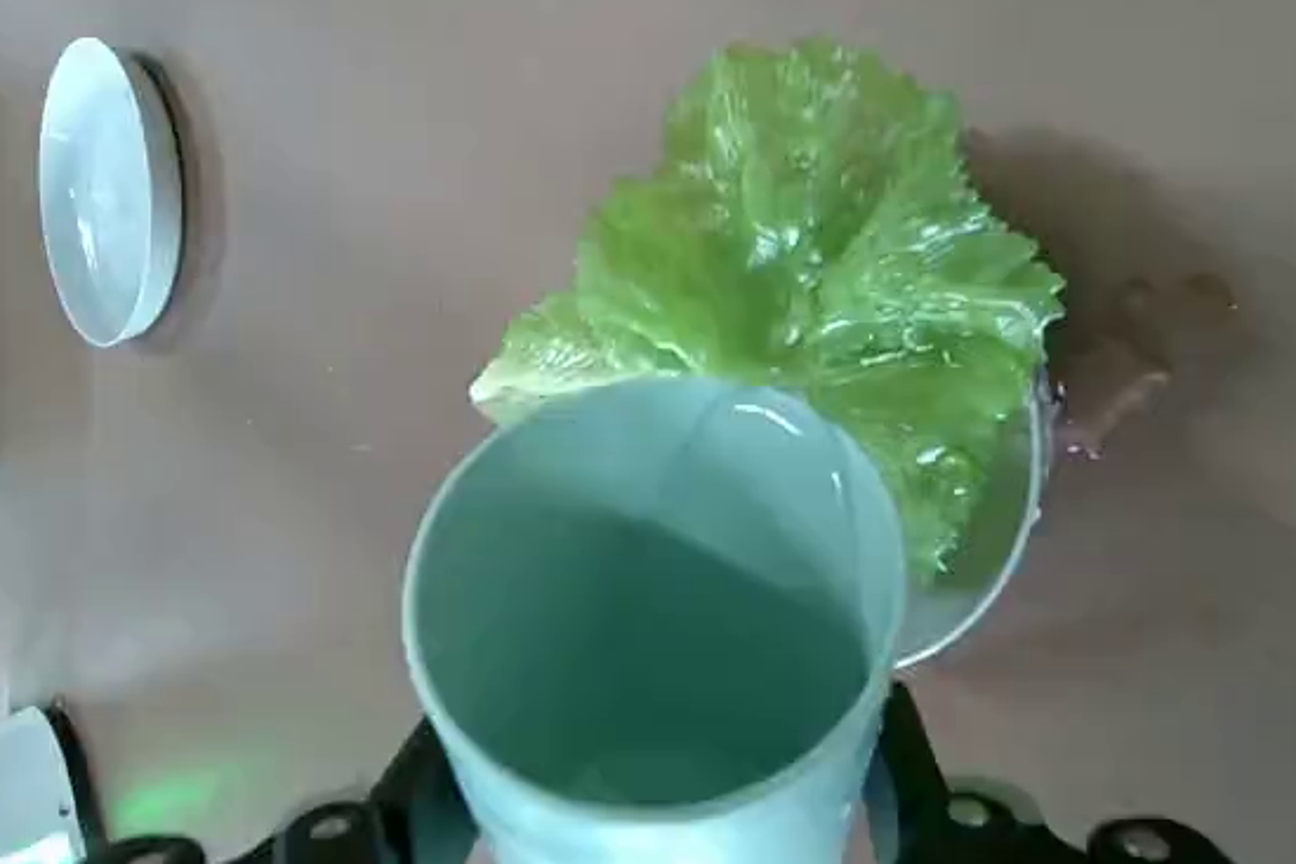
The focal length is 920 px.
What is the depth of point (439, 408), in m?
0.391
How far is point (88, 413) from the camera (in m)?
0.644
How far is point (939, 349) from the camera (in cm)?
19.3
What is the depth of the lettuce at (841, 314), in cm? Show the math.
Physical size ≈ 10.7 cm
Opposite edges: (608, 200), (1023, 403)
Size in the image = √((1023 - 608)² + (403 - 200)²) = 462 px
Distance from the camera = focal length × physical size / size in the image = 920 × 10.7 / 462 = 21.3 cm
